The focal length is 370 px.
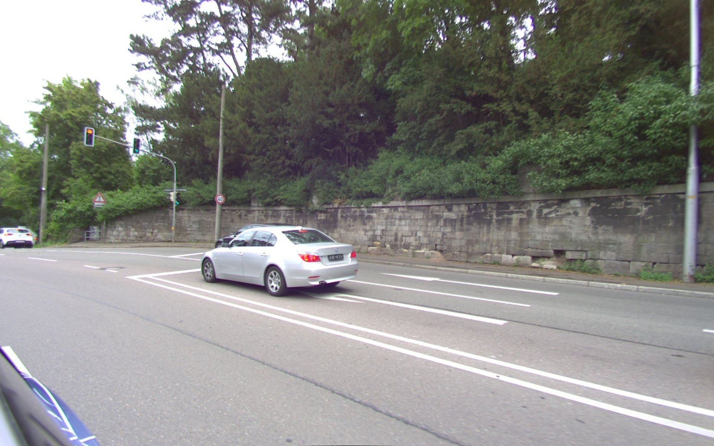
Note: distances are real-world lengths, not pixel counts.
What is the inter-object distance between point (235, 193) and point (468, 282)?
17306 millimetres

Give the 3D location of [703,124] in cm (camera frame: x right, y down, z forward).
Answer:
(778, -209, 820)

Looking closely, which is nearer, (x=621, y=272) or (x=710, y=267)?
(x=710, y=267)

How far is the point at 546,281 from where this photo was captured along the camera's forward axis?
30.9 ft

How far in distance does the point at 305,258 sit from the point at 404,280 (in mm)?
3702

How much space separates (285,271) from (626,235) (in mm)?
8701

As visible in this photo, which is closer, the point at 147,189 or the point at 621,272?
the point at 621,272

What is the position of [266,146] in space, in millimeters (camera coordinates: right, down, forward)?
(-4963, -4263, 21586)

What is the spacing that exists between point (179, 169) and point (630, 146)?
1075 inches

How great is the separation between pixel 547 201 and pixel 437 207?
377cm

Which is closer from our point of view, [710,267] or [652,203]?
[710,267]

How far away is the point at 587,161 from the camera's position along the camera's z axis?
998cm

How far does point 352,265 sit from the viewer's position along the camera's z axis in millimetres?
8017

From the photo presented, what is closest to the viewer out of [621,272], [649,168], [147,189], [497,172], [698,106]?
[698,106]

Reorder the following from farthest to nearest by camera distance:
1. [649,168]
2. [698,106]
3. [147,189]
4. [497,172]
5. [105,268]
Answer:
[147,189]
[105,268]
[497,172]
[649,168]
[698,106]

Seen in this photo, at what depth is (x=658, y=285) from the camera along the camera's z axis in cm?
809

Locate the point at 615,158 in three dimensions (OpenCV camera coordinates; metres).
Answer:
(6.62, -1.55, 9.30)

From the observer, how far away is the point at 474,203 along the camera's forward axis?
501 inches

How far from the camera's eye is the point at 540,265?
1100cm

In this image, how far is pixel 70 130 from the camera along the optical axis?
3259 centimetres

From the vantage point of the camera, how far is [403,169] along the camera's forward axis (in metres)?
15.0

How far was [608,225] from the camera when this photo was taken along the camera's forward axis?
9.92 meters

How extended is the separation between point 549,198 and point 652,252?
9.07 ft
